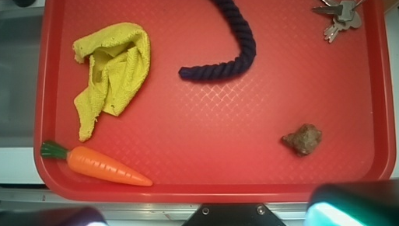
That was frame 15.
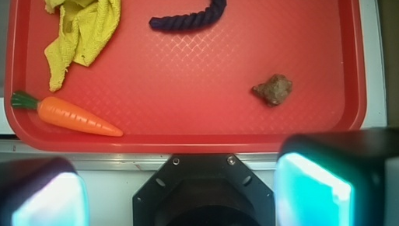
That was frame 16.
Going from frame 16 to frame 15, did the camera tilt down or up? Up
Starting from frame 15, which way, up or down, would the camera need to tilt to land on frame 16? Down
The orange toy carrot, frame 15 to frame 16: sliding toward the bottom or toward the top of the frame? Toward the top
